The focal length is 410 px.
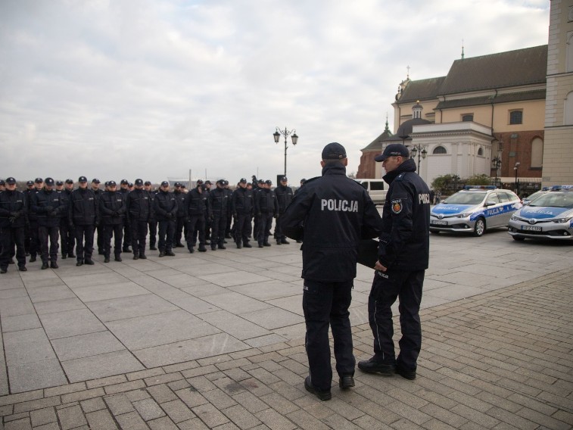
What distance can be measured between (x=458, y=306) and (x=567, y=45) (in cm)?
4049

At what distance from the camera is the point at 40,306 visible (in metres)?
6.46

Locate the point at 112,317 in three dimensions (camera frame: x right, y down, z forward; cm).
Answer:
(-251, 148, 584)

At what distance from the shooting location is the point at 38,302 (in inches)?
263

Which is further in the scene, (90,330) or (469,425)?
(90,330)

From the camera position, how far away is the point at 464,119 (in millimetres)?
62796

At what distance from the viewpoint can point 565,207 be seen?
13582 mm

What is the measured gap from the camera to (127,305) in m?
6.44

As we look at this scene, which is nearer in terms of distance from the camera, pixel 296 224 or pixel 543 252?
pixel 296 224

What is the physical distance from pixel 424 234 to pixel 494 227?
47.0 feet

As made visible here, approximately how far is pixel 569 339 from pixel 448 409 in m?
2.71

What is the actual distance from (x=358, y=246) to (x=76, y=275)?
23.9 ft

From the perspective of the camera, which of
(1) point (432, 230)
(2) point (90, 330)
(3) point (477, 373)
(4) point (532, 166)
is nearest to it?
(3) point (477, 373)

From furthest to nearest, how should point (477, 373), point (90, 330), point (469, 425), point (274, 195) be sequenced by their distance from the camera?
point (274, 195)
point (90, 330)
point (477, 373)
point (469, 425)

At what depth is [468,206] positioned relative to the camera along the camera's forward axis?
15974mm

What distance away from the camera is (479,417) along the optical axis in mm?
3318

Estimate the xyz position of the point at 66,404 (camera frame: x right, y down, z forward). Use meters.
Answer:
(-1.87, 1.62, 3.44)

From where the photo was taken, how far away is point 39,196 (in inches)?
388

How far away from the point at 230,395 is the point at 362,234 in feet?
6.25

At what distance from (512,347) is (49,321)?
6003 millimetres

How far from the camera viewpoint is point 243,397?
11.7 ft

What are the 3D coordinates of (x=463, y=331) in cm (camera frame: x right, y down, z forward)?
(229, 151, 539)

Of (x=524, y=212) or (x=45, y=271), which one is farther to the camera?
(x=524, y=212)
